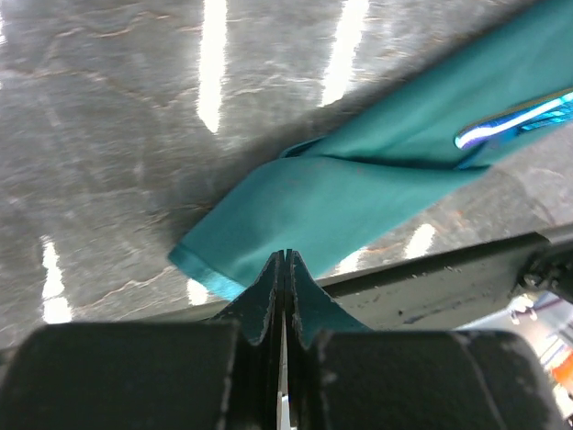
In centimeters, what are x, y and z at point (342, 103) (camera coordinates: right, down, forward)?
(2.6, -5.2, 16.6)

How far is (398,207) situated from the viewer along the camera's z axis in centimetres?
20.0

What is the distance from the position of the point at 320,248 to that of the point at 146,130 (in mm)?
103

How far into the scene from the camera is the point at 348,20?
0.144 meters

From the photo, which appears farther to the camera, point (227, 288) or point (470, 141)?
point (470, 141)

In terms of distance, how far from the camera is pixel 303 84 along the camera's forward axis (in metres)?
0.152

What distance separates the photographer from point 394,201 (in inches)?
7.67

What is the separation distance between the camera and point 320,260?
0.198m

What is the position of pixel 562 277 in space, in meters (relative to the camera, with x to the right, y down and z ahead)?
(0.335, 0.076, 0.429)

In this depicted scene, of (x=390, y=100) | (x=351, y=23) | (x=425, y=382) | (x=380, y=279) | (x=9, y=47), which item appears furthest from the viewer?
(x=380, y=279)

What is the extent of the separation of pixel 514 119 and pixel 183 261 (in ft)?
0.642

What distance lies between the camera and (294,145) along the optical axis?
165 mm

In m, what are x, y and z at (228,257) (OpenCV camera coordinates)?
(-0.025, 0.018, 0.153)

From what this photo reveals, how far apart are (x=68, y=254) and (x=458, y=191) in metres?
0.240

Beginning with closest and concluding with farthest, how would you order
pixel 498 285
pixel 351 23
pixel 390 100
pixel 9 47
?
pixel 9 47 → pixel 351 23 → pixel 390 100 → pixel 498 285

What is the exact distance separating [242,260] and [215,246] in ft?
0.045

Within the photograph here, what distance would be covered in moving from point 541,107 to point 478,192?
7.8 cm

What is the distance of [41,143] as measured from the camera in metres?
0.122

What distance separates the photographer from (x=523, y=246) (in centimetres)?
37.3

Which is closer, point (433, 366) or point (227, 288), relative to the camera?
point (433, 366)

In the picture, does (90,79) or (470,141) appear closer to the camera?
(90,79)

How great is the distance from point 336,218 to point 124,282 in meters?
0.107

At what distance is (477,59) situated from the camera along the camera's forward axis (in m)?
0.169
